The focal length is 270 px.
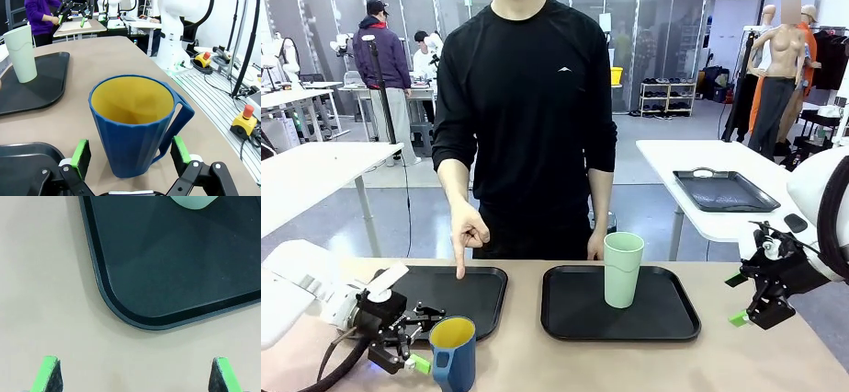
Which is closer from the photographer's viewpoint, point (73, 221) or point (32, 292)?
point (32, 292)

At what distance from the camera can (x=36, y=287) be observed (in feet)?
0.854

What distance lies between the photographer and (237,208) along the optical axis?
33.1 cm

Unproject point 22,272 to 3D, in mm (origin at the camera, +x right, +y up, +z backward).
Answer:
(-112, 22, -260)

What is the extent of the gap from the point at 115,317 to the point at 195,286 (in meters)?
0.096

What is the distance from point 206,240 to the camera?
0.308 meters

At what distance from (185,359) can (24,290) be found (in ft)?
0.607

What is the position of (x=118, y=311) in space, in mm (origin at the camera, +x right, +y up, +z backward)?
(-12, -17, -258)

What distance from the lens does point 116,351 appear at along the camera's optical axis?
26.5cm

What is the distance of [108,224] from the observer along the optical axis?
28.6cm

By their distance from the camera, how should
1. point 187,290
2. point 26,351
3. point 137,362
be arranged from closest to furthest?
point 26,351 < point 137,362 < point 187,290

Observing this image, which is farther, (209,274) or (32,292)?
(209,274)

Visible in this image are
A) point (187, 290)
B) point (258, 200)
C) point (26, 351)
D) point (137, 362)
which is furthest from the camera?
point (258, 200)

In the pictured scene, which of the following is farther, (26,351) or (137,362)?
(137,362)

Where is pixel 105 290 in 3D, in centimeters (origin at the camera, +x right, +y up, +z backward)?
(-2.4, 0.3, -26.2)

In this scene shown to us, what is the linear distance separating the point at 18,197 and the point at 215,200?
24.5cm

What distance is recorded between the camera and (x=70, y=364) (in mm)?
253

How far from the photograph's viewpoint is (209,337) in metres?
0.289

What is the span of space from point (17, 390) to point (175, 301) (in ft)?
0.619

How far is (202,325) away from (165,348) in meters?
0.051

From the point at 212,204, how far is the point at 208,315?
14.8 cm

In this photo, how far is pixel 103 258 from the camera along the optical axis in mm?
275

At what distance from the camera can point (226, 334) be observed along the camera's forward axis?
0.294m
